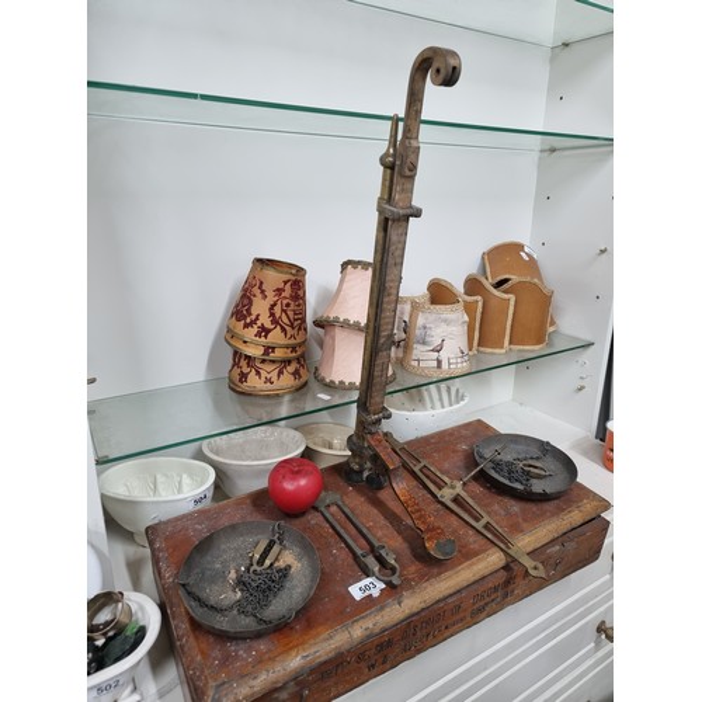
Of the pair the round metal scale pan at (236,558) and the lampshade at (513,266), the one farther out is the lampshade.
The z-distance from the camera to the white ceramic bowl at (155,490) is 111.4 cm.
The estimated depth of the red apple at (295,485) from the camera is 94.9 cm.
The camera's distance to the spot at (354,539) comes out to 94.4 cm.
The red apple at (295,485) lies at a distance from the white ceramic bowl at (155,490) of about 28.9 cm.
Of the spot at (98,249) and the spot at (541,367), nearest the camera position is the spot at (98,249).
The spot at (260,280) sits 100.8 cm from the camera.
